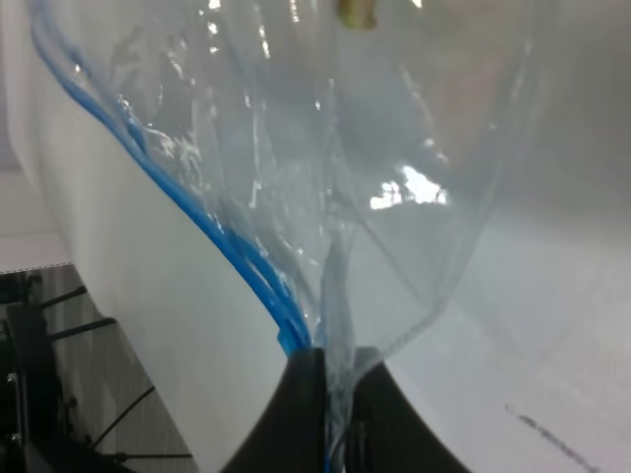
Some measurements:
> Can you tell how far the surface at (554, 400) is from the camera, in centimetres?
14.8
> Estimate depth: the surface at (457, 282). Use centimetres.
17.5
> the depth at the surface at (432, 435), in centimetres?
8.5
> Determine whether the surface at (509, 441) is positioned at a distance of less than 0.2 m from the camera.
Yes
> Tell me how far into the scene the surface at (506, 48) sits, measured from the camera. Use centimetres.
15.5
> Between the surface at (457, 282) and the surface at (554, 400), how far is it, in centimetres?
4.2
